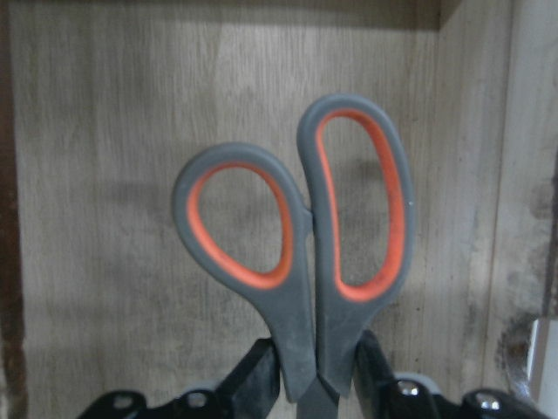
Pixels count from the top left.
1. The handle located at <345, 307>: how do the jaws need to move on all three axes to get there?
Expressed in the hand's own frame, the displacement to the handle located at <345, 307> is 0.01m right, 0.03m up and 0.02m back.
